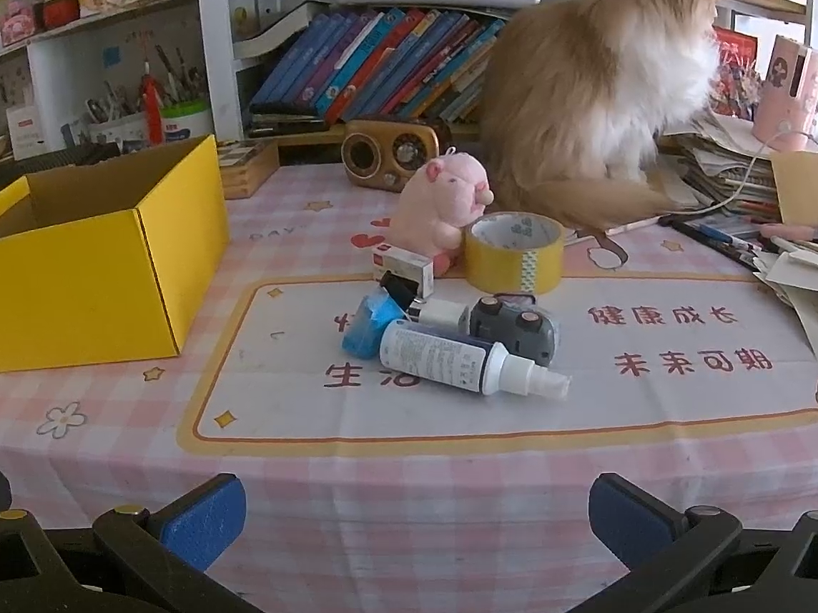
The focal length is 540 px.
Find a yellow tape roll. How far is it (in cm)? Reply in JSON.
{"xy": [512, 251], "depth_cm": 40.0}
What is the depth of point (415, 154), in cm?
58.2
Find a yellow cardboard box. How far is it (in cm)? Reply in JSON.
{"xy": [79, 264], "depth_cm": 30.7}
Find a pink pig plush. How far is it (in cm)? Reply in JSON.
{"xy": [448, 193], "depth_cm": 40.7}
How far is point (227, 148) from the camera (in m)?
0.687
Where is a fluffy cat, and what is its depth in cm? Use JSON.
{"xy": [595, 71], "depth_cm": 50.9}
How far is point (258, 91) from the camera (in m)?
0.761
